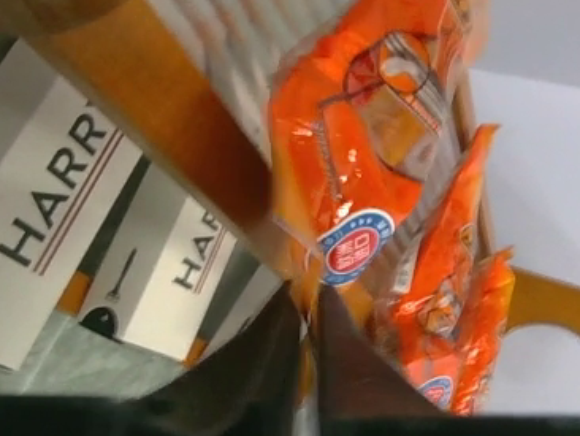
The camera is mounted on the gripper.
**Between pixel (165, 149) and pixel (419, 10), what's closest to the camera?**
pixel (165, 149)

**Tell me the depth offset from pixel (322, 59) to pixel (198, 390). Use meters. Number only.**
-0.063

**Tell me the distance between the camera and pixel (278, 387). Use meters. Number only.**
0.086

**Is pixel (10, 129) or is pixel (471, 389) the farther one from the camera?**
pixel (471, 389)

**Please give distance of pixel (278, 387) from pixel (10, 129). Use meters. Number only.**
0.176

